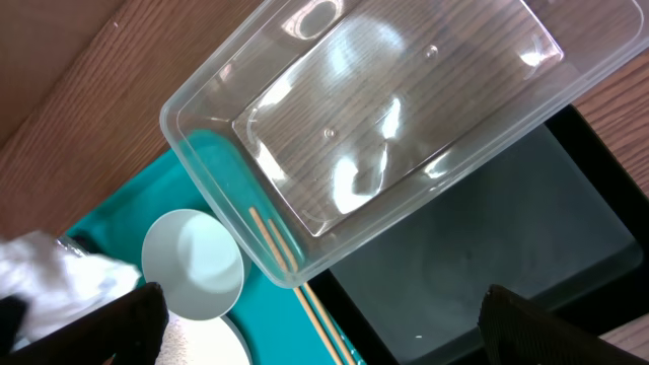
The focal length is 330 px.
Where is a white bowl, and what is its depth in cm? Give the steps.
Pixel: (193, 260)
Edges: (158, 218), (229, 309)
Size in pixels = √((229 − 158)² + (309 − 218)²) = 115 px
Physical size ≈ 12.4 cm
Depth = focal length × physical size / size in pixels = 330 × 12.4 / 115 = 35.6 cm
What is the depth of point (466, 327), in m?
0.33
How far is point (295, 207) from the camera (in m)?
0.36
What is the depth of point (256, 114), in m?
0.36
